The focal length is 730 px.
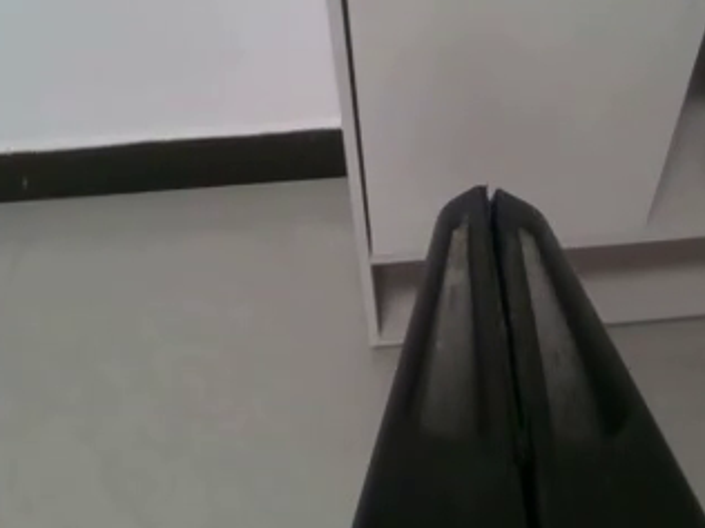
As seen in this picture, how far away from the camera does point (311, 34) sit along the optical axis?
732 millimetres

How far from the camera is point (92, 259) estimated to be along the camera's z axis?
0.809m

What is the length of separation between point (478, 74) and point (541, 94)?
0.164ft

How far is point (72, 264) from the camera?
0.809 meters

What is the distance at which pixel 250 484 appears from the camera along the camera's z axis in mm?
654

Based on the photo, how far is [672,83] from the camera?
0.491 meters

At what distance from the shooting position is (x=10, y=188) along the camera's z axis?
2.756 feet

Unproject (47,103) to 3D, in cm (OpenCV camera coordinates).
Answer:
(-31.1, -16.6, 78.2)

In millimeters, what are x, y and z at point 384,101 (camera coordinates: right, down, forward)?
(23, -111, 494)

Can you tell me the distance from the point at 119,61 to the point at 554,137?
17.91 inches

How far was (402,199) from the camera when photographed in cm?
56.4

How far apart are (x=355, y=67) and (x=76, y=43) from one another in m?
0.386

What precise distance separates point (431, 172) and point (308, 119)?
294 mm

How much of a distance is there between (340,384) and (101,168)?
36.5 cm

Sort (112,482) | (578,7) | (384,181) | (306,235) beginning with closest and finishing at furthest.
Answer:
(578,7) → (384,181) → (112,482) → (306,235)

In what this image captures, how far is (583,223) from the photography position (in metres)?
0.598

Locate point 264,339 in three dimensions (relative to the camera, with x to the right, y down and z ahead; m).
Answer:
(-0.085, 0.075, 0.738)

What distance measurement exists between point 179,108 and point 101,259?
0.597 feet

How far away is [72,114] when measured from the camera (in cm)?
79.1

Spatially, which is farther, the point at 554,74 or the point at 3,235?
the point at 3,235

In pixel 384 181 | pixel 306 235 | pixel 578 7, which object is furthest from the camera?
pixel 306 235

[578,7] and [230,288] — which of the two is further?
[230,288]

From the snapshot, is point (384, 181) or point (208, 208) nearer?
point (384, 181)
